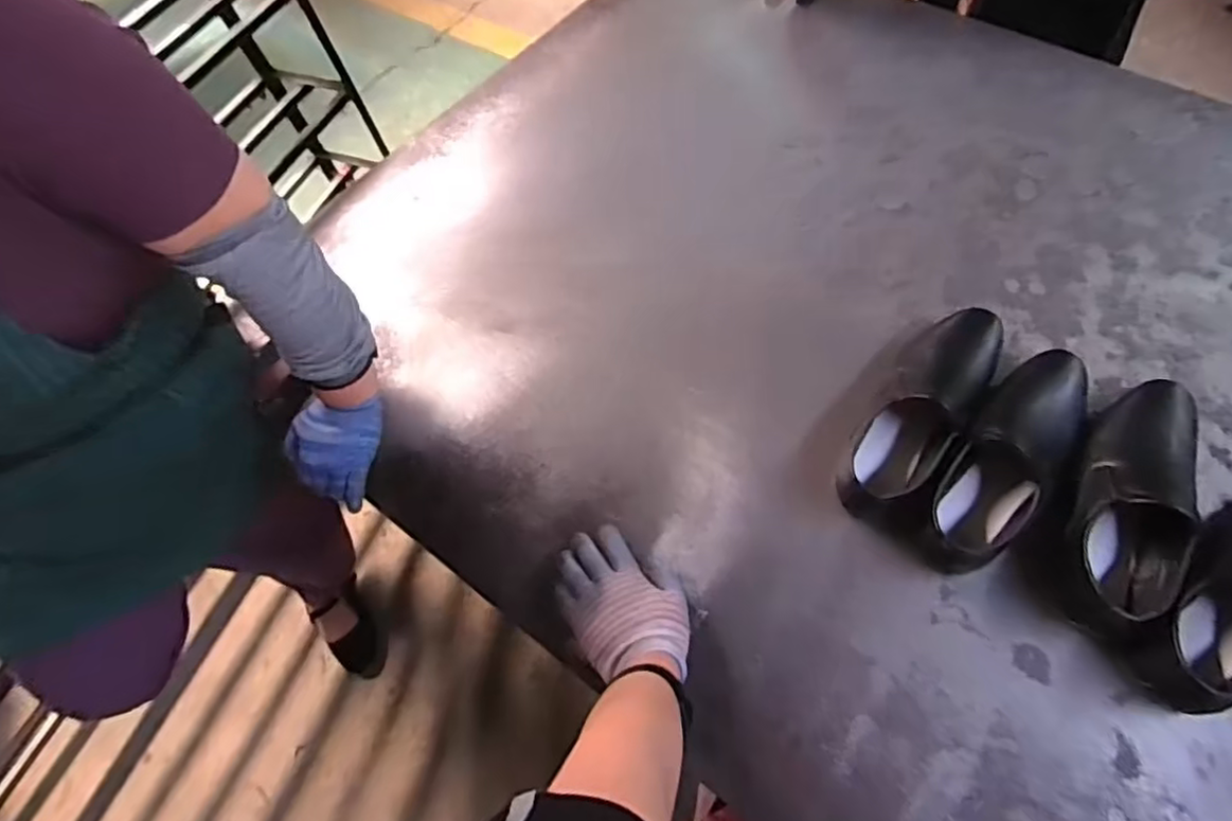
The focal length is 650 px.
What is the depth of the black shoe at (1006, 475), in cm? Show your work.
Edges: (1071, 353), (950, 571)
Physical size parallel to the image plane ≈ 26.4 cm
Apparent size = √((1071 - 950)² + (571 - 353)²) = 249 px
Depth = focal length · physical size / apparent size = 650 · 26.4 / 249 = 68.9 cm
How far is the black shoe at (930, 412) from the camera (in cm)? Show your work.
Edges: (980, 308), (865, 516)
Physical size parallel to the image plane ≈ 26.4 cm
Apparent size = √((980 - 865)² + (516 - 308)²) = 238 px
Depth = focal length · physical size / apparent size = 650 · 26.4 / 238 = 72.1 cm
